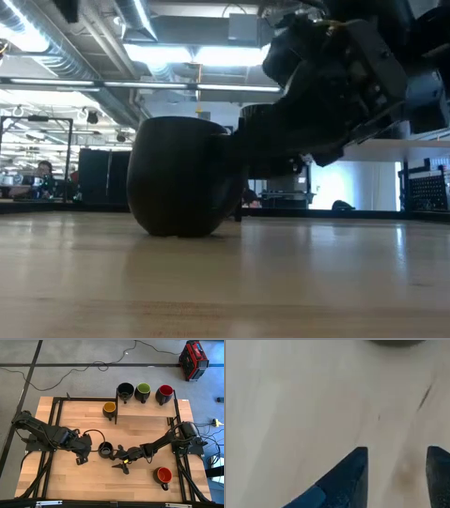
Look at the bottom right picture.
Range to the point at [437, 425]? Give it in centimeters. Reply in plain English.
The depth of the point at [437, 425] is 30.3cm.
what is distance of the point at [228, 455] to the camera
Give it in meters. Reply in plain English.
The camera sees the point at [228, 455] at a depth of 0.333m.
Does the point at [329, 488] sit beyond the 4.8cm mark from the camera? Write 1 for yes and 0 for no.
1
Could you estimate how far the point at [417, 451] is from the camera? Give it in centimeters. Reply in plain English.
The point at [417, 451] is at a depth of 30.9cm.
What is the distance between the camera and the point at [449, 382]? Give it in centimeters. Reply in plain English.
The distance between the lens and the point at [449, 382] is 29.7cm.
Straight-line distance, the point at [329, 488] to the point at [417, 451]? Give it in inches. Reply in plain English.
The point at [329, 488] and the point at [417, 451] are 9.9in apart.
